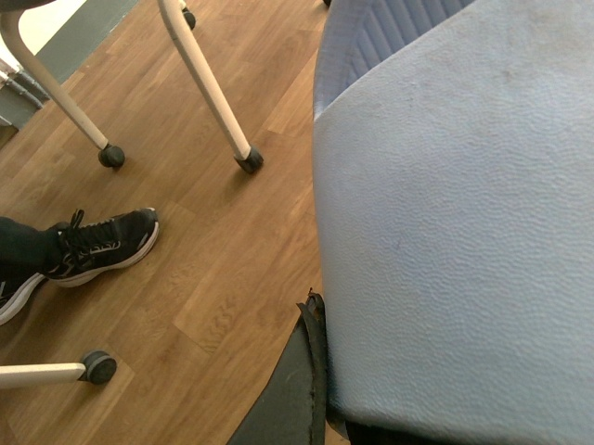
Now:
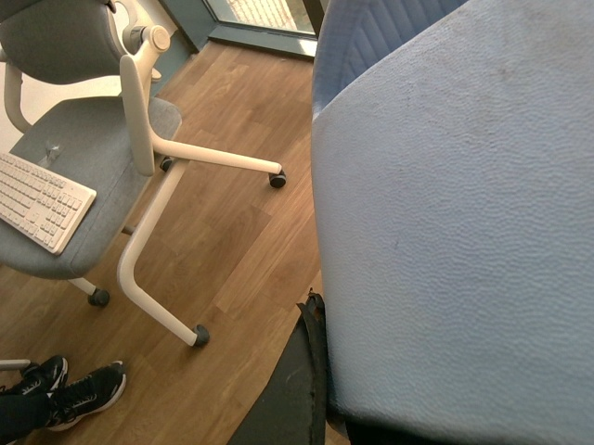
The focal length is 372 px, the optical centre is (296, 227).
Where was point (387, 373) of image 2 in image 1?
on the gripper
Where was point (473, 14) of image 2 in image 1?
on the gripper
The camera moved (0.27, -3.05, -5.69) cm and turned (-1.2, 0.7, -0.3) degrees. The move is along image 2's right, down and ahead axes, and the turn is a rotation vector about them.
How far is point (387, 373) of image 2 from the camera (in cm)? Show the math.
In image 1: it moves with the camera, so can't triangulate
Depth by eye ≈ 6.5 cm
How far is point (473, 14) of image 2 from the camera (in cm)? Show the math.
In image 1: it moves with the camera, so can't triangulate
Depth by eye ≈ 6.3 cm
